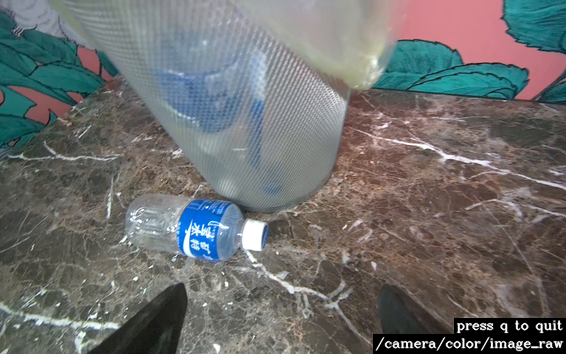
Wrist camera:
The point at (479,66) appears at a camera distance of thirty-five centimetres.
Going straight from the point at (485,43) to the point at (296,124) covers thirty-nine centimetres.
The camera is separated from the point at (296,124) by seventeen centimetres.
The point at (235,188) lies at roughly twenty-three centimetres from the camera.
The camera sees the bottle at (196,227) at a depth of twenty-one centimetres.
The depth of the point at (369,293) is twenty-one centimetres.
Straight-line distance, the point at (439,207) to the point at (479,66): twenty-eight centimetres.
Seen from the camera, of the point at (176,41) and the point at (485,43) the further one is the point at (485,43).
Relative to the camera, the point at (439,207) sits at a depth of twenty-five centimetres.
